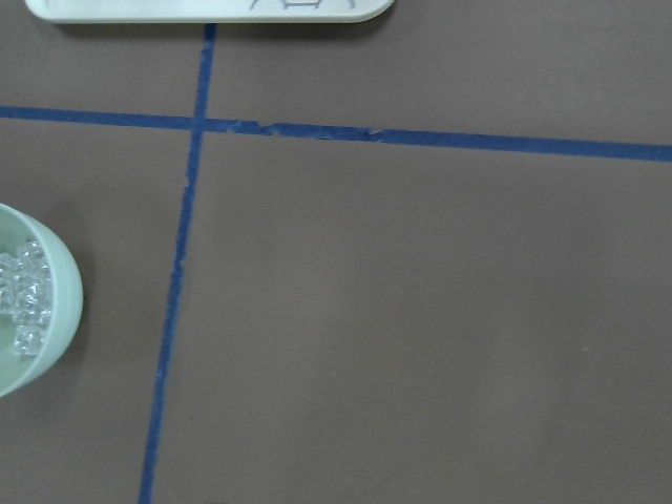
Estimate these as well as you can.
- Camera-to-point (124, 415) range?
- It's about 0.333 meters away.
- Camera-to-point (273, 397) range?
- It's about 0.312 meters away.
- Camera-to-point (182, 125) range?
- It's about 0.344 meters away.
